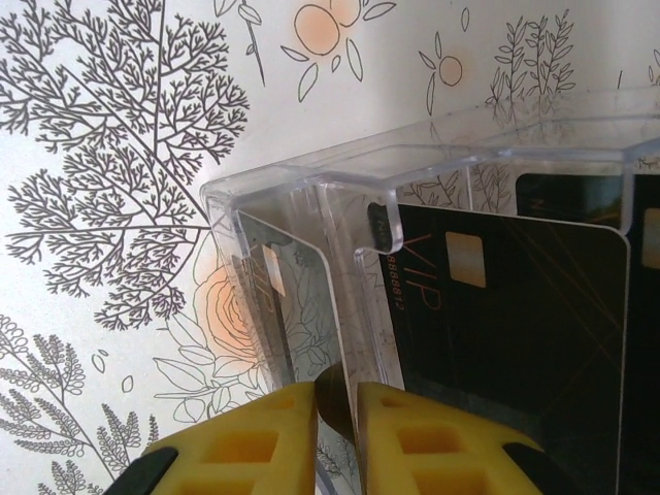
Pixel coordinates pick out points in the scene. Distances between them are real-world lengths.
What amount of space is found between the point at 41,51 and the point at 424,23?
0.315ft

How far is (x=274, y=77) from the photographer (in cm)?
10.5

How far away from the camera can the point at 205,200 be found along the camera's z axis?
0.108 metres

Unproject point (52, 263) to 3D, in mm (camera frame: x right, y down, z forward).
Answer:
(-71, 4, 101)

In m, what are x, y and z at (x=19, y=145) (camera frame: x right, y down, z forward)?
(-0.072, -0.023, 0.092)

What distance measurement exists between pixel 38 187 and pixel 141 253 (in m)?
0.028

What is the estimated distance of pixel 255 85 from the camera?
104mm

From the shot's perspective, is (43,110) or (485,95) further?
(485,95)

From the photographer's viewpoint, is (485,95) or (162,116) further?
(485,95)

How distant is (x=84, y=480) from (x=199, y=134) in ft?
0.355

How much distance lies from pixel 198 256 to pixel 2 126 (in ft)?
0.172

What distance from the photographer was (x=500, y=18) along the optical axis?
0.394 ft

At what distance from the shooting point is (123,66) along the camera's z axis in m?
0.094

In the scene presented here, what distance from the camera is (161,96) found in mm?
98

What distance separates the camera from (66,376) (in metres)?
0.110

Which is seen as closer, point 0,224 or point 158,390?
point 0,224

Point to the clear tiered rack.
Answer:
(310, 186)

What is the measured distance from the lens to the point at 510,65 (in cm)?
12.6
